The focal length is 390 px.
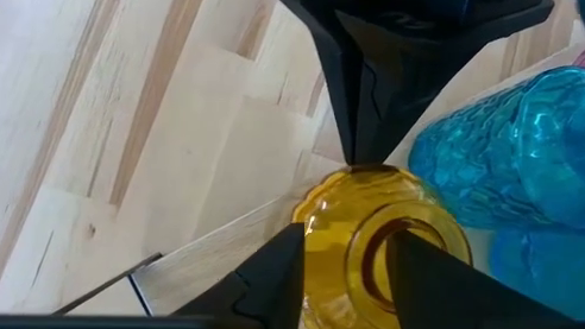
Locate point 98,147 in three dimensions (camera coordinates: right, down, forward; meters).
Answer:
(-0.112, -0.009, 0.228)

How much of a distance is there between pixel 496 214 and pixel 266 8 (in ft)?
0.62

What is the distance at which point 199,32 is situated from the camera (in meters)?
0.25

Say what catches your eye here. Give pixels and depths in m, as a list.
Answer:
- amber vase (409, 213): 0.108 m

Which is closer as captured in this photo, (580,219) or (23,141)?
(580,219)

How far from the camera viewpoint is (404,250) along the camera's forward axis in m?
0.09

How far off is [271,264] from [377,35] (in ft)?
0.22

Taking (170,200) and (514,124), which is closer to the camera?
(514,124)

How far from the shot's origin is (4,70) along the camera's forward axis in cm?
22.6

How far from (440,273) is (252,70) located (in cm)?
20.2

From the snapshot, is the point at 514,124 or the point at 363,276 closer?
the point at 363,276

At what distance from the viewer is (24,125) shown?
0.22 m

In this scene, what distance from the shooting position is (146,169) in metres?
0.23

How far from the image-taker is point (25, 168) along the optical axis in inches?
8.71

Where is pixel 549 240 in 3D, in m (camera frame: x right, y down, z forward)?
(0.116, 0.034, 0.165)

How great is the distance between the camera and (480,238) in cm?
21.1

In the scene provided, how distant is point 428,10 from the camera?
0.10 m
